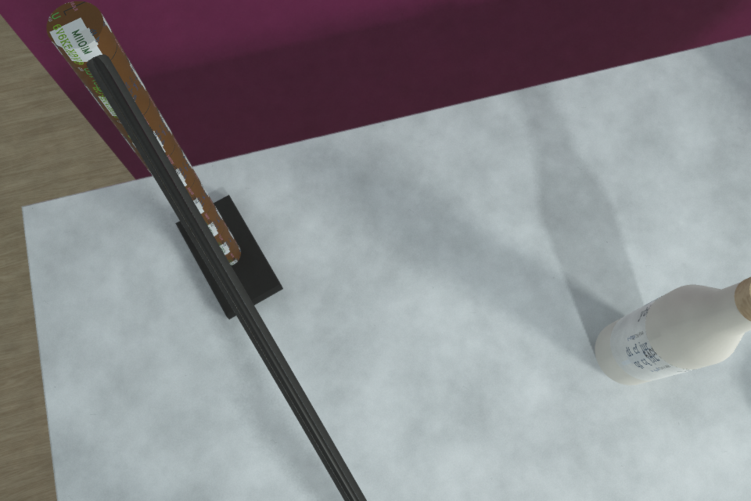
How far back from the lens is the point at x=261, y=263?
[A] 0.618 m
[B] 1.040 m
[A] 0.618 m
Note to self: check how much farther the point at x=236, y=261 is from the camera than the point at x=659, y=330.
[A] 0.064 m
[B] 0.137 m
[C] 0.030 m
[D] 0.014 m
[B] 0.137 m
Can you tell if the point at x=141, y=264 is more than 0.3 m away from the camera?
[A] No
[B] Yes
[B] Yes
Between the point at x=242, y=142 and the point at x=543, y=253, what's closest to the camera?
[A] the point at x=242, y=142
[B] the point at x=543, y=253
[B] the point at x=543, y=253
